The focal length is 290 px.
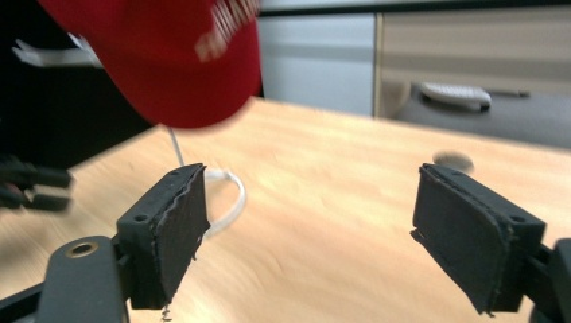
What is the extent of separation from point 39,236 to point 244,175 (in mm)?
280

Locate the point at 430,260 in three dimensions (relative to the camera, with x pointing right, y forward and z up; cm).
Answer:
(14.0, 28.0, -9.6)

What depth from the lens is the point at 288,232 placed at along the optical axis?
334 mm

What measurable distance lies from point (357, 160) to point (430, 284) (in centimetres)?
20.8

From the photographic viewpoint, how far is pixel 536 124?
1.445 meters

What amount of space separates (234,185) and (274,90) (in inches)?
57.96

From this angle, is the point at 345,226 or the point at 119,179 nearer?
the point at 345,226

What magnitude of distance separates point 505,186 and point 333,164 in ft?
0.700

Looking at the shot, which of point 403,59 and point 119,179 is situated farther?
point 403,59

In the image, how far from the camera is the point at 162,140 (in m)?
0.578

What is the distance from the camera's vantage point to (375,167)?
1.359ft

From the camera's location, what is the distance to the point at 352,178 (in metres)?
0.401

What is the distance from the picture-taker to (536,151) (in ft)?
1.305

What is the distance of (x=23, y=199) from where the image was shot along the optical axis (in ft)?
1.044

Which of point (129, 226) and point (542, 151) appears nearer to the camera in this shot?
point (129, 226)

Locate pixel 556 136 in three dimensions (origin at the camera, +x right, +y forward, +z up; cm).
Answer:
(125.1, 133.8, 11.3)

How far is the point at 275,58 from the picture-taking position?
1693 millimetres

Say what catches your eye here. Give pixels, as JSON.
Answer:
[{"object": "cap", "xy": [169, 61]}]
